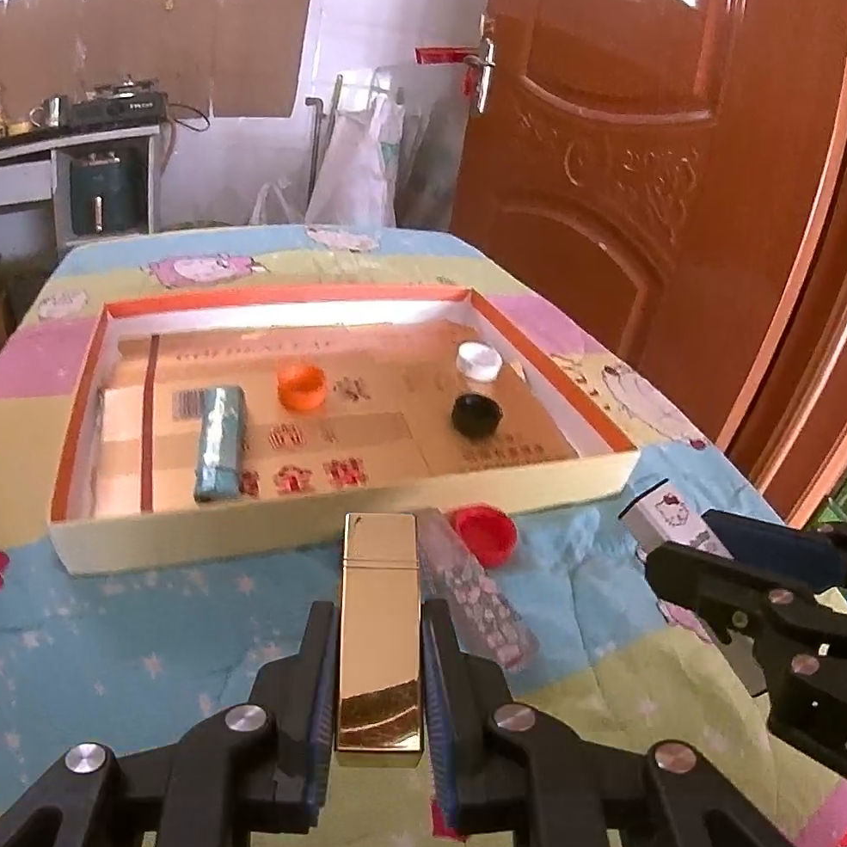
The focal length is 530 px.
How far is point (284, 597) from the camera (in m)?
0.214
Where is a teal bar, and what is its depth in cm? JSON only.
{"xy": [220, 441], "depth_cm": 25.9}
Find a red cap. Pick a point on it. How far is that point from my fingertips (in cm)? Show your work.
Where the fingertips would meet: pixel (381, 617), depth: about 13.1 cm
Red cap: pixel (482, 533), depth: about 24.9 cm
Ahead = object depth - fingertip depth = 24.9 - 13.1 = 11.8 cm
Right of the fingertips: about 4.8 cm
Down from the fingertips: about -0.9 cm
Straight-line distance = sqrt(ahead^2 + right^2 + down^2) = sqrt(11.8^2 + 4.8^2 + (-0.9)^2) = 12.8 cm
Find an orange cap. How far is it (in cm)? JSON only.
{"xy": [302, 387], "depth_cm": 30.9}
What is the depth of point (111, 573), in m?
0.205
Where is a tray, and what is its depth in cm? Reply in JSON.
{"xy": [302, 537], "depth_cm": 22.9}
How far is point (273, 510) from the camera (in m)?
0.212
